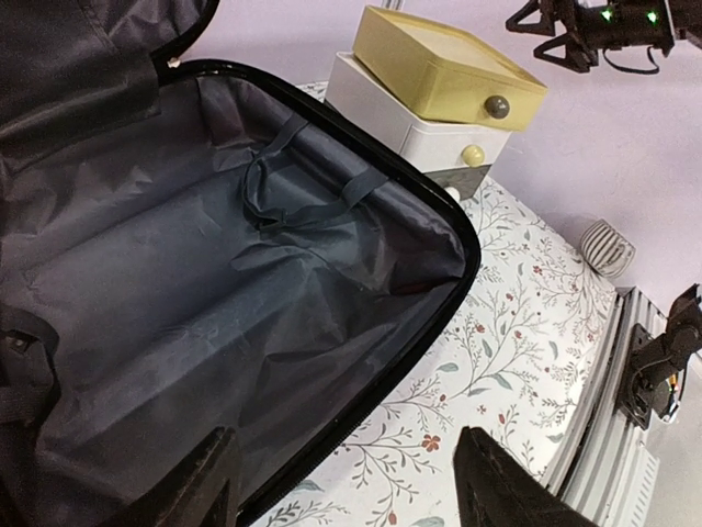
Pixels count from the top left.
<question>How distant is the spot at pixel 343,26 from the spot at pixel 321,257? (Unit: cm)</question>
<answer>About 54.5 cm, straight-line.</answer>
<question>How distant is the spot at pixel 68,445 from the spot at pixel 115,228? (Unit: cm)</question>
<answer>About 21.8 cm, straight-line.</answer>
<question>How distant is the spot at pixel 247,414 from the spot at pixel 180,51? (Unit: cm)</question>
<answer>About 40.3 cm, straight-line.</answer>
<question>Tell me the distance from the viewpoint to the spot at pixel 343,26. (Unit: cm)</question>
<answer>Approximately 65.4 cm.</answer>
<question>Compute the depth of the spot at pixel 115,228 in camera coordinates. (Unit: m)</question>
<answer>Depth: 0.331 m.</answer>
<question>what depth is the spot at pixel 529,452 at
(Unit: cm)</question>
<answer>Its depth is about 31.2 cm.</answer>
